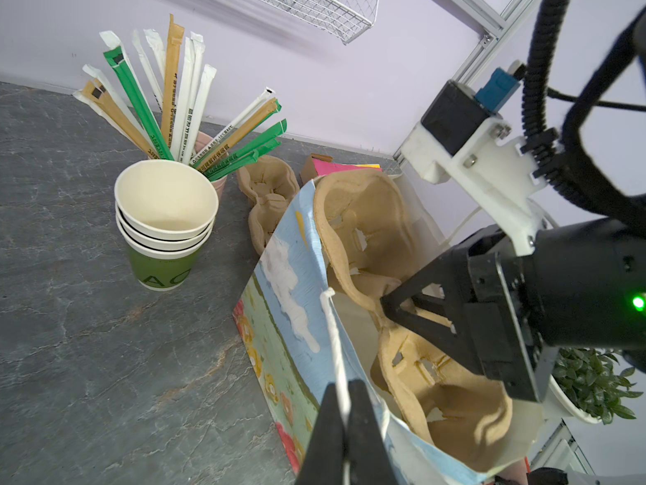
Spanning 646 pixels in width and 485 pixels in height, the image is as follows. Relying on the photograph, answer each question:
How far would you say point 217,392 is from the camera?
0.343 meters

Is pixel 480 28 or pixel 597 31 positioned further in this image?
pixel 480 28

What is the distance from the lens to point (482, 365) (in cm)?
14.5

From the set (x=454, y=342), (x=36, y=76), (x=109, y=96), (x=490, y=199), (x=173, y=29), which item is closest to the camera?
(x=490, y=199)

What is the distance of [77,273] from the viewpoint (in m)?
0.346

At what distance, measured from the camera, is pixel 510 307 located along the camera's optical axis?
0.378 feet

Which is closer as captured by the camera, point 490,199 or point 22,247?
point 490,199

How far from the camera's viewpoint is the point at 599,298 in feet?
0.360

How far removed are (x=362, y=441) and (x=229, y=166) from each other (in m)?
0.324

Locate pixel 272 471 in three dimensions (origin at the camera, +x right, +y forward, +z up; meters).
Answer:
(-0.057, 0.326, -0.246)

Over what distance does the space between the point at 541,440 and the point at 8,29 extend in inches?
43.40

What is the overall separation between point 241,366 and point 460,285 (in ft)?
1.029

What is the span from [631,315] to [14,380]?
1.498 feet

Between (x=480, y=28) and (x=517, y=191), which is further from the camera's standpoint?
(x=480, y=28)

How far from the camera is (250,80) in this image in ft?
1.907

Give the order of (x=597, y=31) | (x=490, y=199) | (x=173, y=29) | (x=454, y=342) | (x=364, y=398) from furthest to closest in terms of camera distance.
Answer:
(x=597, y=31)
(x=173, y=29)
(x=454, y=342)
(x=490, y=199)
(x=364, y=398)

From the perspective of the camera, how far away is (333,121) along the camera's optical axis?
2.410ft

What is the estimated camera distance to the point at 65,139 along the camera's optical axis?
1.398ft

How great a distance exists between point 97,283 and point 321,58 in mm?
548

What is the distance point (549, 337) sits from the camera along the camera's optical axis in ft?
0.425

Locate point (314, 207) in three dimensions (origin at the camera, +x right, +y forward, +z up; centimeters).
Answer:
(-0.5, 19.5, 2.3)

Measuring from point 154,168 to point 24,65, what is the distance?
368mm

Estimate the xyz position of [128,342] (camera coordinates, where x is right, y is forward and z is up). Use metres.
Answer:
(-0.220, 0.332, -0.106)
